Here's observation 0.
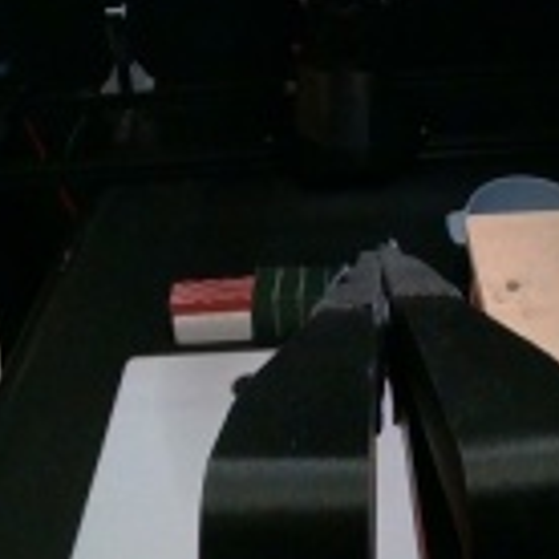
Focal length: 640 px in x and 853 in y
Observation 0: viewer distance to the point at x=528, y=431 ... 7.6 cm.
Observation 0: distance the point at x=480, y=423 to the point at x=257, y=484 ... 2.8 cm.
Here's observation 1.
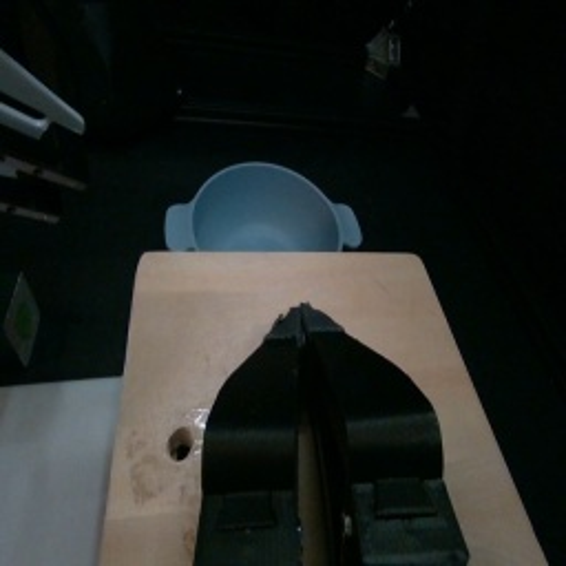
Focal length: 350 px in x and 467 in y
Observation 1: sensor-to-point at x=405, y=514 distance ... 6.8 cm.
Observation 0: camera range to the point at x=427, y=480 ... 11.3 cm.
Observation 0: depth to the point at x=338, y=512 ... 7.3 cm.
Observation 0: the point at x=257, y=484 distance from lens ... 7.5 cm.
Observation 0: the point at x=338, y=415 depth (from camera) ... 8.4 cm.
